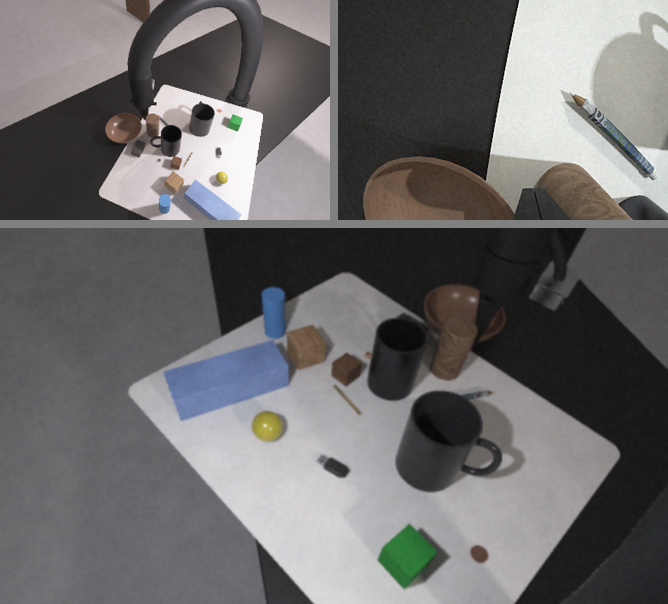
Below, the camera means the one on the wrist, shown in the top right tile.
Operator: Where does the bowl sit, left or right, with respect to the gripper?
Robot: Left
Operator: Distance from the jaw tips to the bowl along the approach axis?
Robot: 3.6 cm
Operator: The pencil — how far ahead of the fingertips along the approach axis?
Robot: 3.5 cm
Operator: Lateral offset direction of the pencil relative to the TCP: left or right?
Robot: Right
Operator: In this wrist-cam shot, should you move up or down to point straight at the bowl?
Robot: Down
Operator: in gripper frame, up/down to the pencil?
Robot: 2.5 cm up
